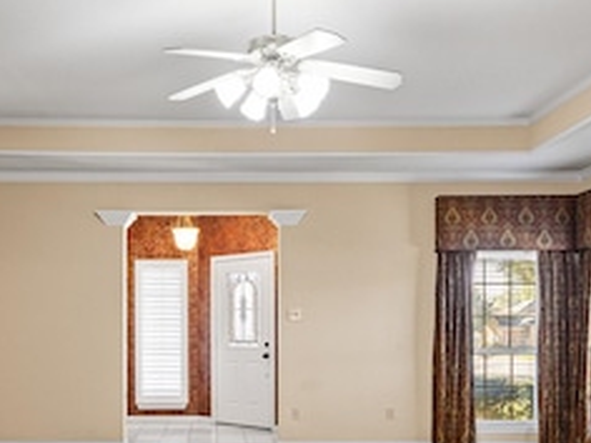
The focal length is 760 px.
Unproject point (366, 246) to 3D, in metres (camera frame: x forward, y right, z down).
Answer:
(7.61, 0.67, 0.28)

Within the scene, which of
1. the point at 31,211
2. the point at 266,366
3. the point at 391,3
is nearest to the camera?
the point at 391,3

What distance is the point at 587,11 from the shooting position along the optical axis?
4653 mm

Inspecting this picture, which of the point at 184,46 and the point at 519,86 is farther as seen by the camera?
the point at 519,86

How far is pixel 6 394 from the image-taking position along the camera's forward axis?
692 cm

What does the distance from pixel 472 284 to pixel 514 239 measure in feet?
1.86

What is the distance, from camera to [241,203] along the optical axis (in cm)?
751

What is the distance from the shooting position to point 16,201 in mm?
7196

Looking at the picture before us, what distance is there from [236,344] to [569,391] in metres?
3.75

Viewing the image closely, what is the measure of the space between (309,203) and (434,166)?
1207 mm

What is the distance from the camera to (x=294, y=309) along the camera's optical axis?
293 inches

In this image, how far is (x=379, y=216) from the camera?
7.66m

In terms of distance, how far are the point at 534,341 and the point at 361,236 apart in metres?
2.00

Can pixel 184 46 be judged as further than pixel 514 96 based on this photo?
No

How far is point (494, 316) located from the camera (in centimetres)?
778

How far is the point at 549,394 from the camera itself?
24.3 feet

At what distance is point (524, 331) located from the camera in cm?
777

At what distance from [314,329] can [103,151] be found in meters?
2.61

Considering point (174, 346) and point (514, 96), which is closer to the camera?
point (514, 96)

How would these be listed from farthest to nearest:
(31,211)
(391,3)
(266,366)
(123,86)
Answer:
1. (266,366)
2. (31,211)
3. (123,86)
4. (391,3)

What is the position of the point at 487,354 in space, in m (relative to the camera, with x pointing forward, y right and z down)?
(7.71, 1.88, 1.35)

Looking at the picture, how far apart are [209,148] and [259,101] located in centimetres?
274

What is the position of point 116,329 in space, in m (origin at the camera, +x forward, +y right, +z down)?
(7.12, -1.72, 1.04)
